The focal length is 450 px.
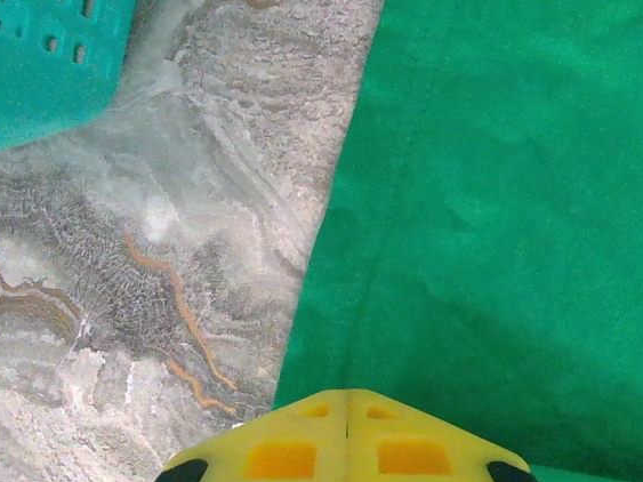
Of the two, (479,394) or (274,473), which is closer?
(274,473)

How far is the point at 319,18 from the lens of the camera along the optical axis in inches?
5.20

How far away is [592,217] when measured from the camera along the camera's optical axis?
12.6 centimetres

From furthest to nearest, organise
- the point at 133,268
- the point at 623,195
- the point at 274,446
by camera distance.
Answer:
the point at 133,268
the point at 623,195
the point at 274,446

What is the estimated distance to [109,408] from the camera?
0.16 meters

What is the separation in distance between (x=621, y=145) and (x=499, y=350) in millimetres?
69

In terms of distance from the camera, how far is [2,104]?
0.09 metres

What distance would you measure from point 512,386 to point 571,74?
0.308 feet

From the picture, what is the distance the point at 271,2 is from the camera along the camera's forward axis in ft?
0.44

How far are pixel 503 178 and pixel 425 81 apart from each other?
3.6 centimetres

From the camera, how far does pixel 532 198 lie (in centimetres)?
12.8

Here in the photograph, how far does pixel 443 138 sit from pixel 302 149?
0.139ft

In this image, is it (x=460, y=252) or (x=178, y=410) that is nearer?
(x=460, y=252)

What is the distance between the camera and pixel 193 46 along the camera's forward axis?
0.452ft

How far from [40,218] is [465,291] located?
0.459 feet

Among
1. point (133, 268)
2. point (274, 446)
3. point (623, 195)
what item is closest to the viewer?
point (274, 446)

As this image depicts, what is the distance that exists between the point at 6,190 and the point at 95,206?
31 millimetres

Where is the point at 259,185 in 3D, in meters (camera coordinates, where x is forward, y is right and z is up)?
(0.141, -0.019, 0.017)

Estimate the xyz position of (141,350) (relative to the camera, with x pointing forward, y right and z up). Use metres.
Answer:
(0.154, -0.061, -0.037)

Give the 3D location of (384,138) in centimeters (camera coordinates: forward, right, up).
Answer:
(13.2, 1.9, 3.0)

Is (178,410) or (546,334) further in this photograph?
(178,410)

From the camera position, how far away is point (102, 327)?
0.506 ft

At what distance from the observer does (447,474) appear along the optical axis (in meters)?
0.06
